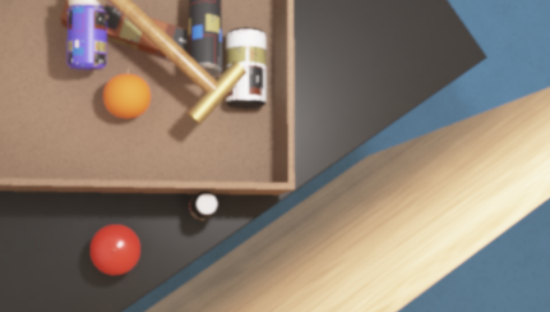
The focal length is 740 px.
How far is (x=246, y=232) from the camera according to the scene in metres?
2.109

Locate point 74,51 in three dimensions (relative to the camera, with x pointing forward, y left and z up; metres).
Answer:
(1.113, 0.307, 0.159)

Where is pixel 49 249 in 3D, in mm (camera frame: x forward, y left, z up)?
(1157, 360, -150)

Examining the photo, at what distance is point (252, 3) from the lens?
1.265m

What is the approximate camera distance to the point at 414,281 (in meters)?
0.713

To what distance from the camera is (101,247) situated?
1108mm

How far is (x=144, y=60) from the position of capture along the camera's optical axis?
1.218m

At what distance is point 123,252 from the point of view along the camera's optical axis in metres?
1.111

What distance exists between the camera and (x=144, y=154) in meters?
1.200

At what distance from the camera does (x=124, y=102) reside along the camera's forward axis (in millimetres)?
1134

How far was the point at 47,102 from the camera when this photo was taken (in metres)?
1.180
